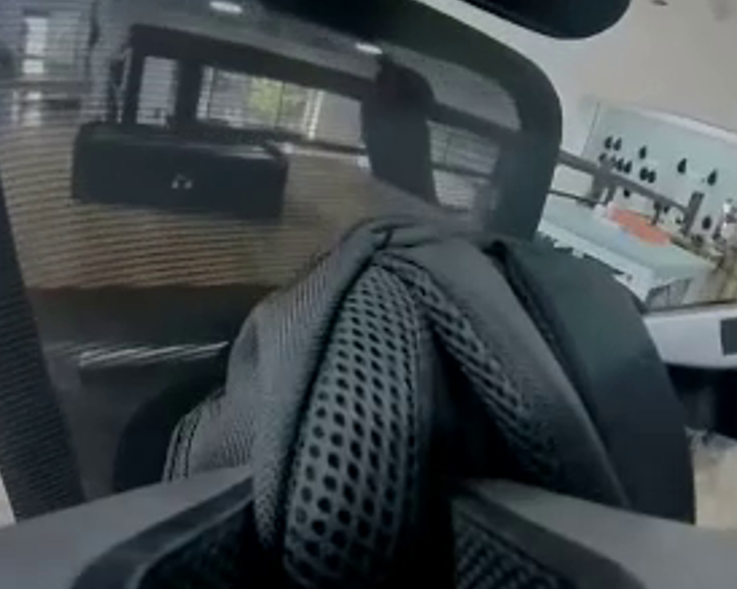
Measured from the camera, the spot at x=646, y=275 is 112 centimeters away.
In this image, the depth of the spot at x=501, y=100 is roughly 37 centimeters.
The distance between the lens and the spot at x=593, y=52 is 532 centimeters.
